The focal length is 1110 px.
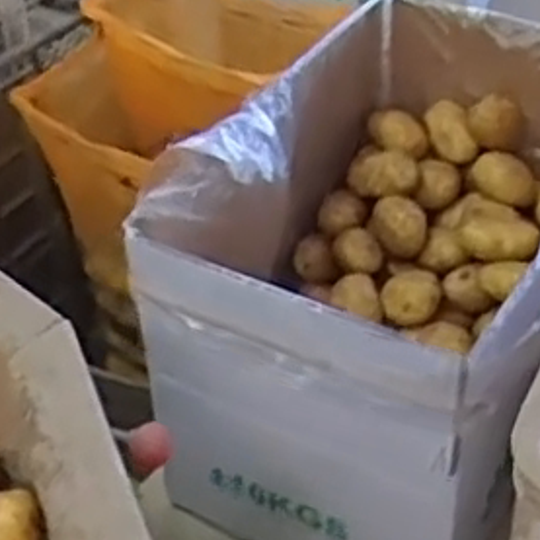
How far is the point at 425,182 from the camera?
3.194 feet

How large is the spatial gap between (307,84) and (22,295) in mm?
364

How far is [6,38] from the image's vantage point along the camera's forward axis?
1504 mm

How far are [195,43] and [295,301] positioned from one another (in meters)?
1.18

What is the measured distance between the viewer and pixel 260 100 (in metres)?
0.87

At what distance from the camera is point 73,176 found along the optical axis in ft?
4.57

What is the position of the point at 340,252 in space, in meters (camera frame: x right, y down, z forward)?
(0.061, -0.016, 0.966)

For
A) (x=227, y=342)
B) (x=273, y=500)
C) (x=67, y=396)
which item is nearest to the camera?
(x=67, y=396)

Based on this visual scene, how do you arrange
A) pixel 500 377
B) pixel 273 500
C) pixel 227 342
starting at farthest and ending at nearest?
pixel 273 500, pixel 227 342, pixel 500 377

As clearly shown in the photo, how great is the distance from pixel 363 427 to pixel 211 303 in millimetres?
128

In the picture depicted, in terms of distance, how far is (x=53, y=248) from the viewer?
1.75 m

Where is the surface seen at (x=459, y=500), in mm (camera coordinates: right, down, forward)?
(122, 148, 729)

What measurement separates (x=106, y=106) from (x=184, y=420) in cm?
75.2

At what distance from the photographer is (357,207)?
100.8cm

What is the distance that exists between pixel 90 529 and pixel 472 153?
581 millimetres

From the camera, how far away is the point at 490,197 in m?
0.99

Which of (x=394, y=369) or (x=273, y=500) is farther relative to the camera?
(x=273, y=500)

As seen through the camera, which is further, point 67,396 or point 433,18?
point 433,18

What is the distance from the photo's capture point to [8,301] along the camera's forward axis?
606 millimetres

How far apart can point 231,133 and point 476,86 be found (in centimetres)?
32.8

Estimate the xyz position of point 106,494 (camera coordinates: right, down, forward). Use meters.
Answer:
(-0.078, 0.106, 0.537)

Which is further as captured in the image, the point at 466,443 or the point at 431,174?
the point at 431,174

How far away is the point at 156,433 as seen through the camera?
696mm
